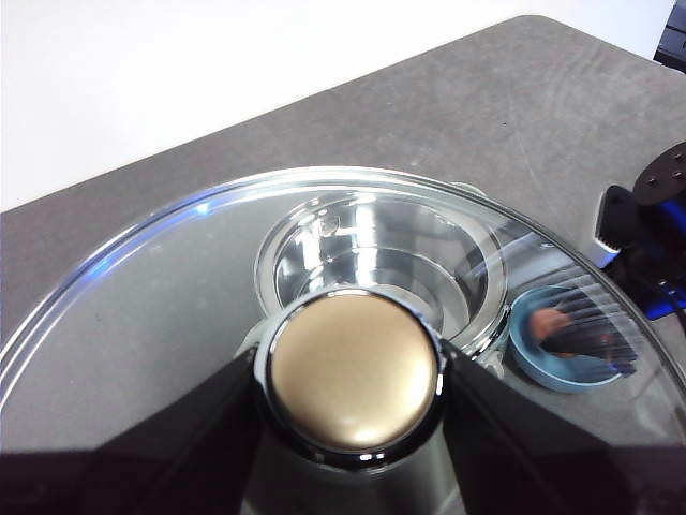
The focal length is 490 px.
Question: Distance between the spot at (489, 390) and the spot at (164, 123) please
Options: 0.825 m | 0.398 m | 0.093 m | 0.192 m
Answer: 0.825 m

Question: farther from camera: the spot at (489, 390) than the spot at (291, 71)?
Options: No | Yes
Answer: No

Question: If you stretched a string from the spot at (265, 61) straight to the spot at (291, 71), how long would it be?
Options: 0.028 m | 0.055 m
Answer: 0.055 m

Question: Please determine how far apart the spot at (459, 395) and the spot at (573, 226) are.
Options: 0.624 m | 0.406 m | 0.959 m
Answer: 0.624 m

